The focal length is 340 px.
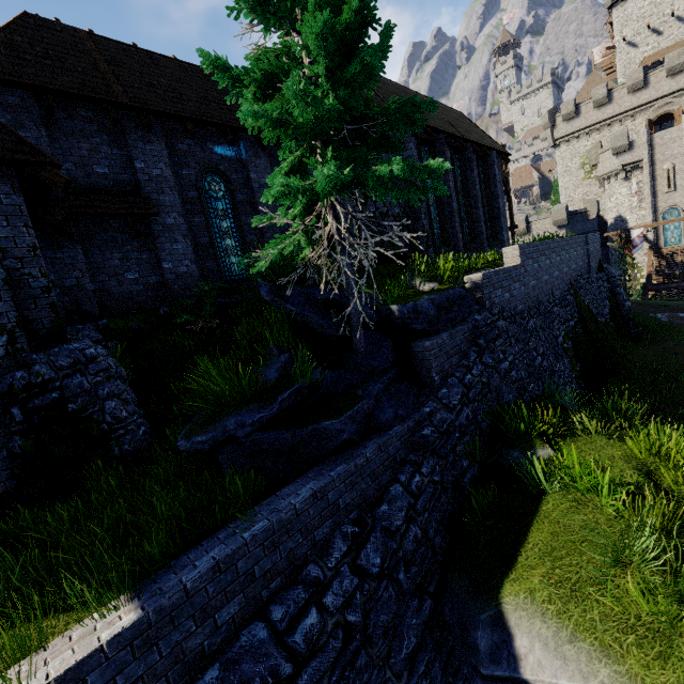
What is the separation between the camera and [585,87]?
64375mm

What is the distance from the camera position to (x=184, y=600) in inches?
144

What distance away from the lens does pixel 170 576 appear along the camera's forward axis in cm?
381

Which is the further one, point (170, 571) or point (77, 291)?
point (77, 291)

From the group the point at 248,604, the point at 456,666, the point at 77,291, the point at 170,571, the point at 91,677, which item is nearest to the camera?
the point at 91,677

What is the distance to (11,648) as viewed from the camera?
3150mm

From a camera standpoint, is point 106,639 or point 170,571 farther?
point 170,571

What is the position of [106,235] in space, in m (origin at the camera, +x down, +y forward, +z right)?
(-3.00, 9.66, -6.65)

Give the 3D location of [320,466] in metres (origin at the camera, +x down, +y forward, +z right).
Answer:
(2.03, 5.57, -0.36)

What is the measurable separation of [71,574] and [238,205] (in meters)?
11.4

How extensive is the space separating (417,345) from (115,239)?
9.00m

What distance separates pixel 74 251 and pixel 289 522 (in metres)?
9.07

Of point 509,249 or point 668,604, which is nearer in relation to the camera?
point 668,604

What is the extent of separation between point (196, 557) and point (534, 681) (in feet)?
13.9

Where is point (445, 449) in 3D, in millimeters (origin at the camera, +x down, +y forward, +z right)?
(2135, 6797, 2050)

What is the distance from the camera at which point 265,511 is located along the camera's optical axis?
183 inches

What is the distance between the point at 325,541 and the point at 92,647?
2.79m

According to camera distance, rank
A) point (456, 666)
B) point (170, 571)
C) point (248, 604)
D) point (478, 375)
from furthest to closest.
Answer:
point (478, 375) > point (456, 666) > point (248, 604) > point (170, 571)

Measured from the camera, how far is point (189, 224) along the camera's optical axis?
1127cm

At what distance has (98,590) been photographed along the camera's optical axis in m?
3.65

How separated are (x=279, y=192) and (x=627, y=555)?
657 centimetres

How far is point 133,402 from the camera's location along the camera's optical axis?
23.7 ft

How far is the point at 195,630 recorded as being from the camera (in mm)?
3719
